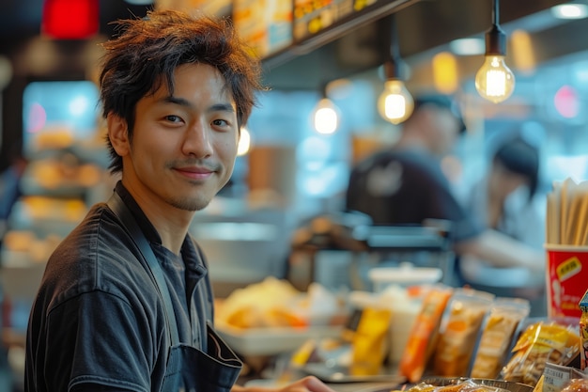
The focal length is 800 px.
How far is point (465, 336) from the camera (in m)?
2.352
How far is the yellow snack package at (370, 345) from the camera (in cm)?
297.9
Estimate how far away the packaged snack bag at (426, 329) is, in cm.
249.0
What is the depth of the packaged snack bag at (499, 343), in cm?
212.7
